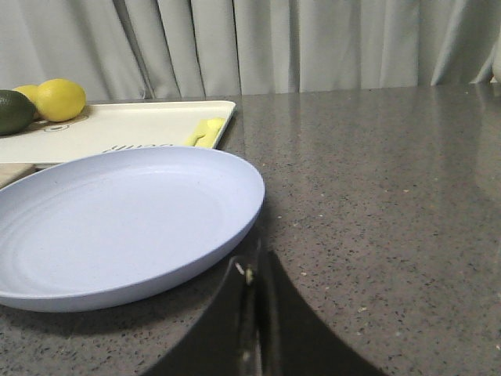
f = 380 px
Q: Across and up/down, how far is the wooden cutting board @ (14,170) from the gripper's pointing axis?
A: The gripper should go 10.1 inches to the left and 2.7 inches down.
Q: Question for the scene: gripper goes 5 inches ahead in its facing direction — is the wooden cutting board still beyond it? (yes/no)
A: Yes
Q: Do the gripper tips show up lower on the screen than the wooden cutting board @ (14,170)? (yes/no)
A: Yes.
